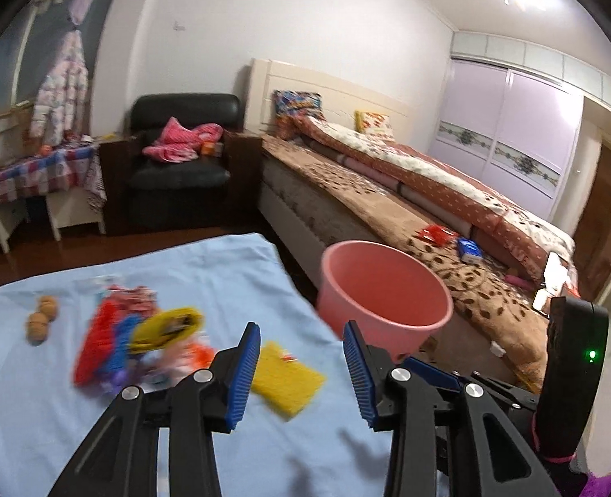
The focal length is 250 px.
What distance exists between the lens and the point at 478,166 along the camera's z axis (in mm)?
2263

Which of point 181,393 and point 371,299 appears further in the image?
point 371,299

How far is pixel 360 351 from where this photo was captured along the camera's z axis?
0.092 metres

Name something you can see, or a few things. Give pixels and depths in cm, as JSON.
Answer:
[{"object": "black armchair", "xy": [184, 167], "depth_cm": 121.7}, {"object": "light blue cloth", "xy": [207, 282], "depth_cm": 34.2}, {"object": "pink bin", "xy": [388, 298], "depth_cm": 48.6}, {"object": "blue packet", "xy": [469, 249], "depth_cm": 53.1}, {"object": "yellow packet", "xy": [284, 376], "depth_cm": 22.9}, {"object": "red wrapper", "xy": [436, 233], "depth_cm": 58.6}]

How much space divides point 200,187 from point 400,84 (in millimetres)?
2273

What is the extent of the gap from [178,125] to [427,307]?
5.398 feet

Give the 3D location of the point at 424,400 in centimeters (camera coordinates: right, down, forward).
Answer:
(3.6, 4.5, 5.9)

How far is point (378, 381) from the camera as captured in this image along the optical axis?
7.4cm

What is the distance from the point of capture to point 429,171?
0.776 metres

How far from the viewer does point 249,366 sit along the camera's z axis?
93mm

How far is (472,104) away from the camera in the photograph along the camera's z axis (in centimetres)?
211.8

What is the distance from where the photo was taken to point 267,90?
5.368 ft

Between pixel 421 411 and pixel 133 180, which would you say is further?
pixel 133 180

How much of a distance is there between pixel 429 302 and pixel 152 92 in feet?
6.782

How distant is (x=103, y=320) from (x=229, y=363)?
0.579 ft

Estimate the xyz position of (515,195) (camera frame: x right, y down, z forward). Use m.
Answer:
(2.167, -0.598, 1.904)

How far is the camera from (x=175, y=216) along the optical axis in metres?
1.267

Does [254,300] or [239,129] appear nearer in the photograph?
[254,300]
